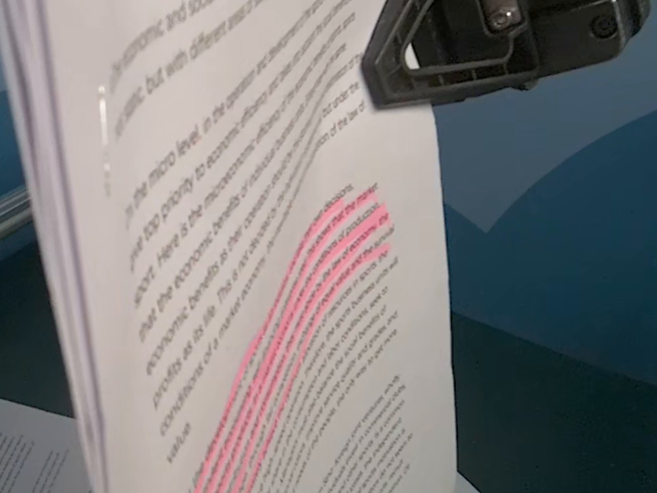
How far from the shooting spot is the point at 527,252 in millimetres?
836

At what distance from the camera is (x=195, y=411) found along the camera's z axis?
5.37 inches

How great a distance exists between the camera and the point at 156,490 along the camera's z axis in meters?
0.12

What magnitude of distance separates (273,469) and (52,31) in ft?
0.47

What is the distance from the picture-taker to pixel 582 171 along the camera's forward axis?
0.79m

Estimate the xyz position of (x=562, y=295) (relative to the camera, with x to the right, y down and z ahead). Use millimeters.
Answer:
(232, 49, 842)

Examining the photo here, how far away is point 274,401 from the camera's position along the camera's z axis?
186 mm

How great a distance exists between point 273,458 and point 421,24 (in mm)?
145

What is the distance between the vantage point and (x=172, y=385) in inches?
4.88

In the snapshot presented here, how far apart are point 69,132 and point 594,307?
0.81 meters

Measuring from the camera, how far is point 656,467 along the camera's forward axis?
0.73 m

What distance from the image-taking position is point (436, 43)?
0.831ft

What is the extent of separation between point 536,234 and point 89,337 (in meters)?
0.77

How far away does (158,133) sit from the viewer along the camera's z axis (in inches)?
4.23

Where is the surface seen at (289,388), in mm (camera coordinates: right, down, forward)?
(-13, 38, 197)

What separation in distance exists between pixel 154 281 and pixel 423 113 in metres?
0.16

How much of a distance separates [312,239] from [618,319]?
701 mm

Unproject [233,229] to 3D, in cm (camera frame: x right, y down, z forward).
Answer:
(-2.1, -0.3, 14.4)
